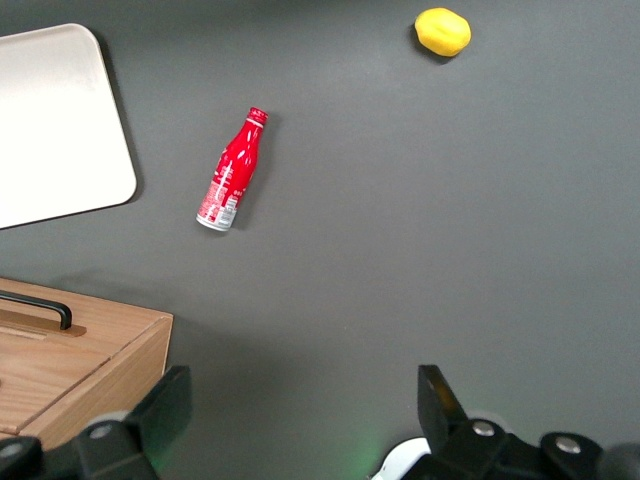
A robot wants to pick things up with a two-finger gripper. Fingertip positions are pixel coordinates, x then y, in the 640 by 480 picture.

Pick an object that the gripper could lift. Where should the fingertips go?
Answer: [[215, 160], [258, 180]]

